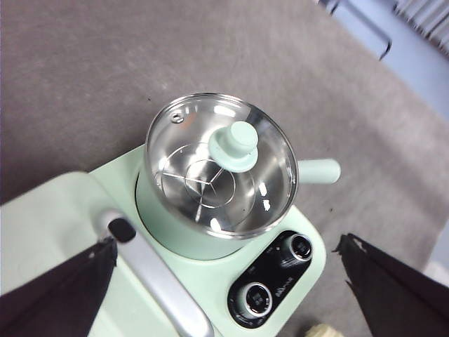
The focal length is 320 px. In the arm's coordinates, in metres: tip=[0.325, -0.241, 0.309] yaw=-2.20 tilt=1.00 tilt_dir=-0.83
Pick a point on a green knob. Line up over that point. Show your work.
Green knob: at (234, 145)
Going straight down, the gripper lands at: (171, 321)
Gap right in the picture: about 0.032 m
Gap up in the picture: about 0.130 m
Picture right, in the arm's axes = (cos(yaw), sin(yaw)) = (cos(-2.20), sin(-2.20)) = (-0.589, -0.808)
Picture up, in the arm's axes = (-sin(yaw), cos(yaw)) = (0.808, -0.589)
Move = gap right * picture right + gap up * picture up = 0.032 * (-0.589, -0.808) + 0.130 * (0.808, -0.589) = (0.086, -0.102) m
Target = tip + move = (0.325, -0.241) + (0.086, -0.102) = (0.411, -0.343) m
Distance to move = sqrt(0.086^2 + (-0.102)^2) = 0.133 m
Already lined up (within 0.02 m)? 0.133 >= 0.02, so no
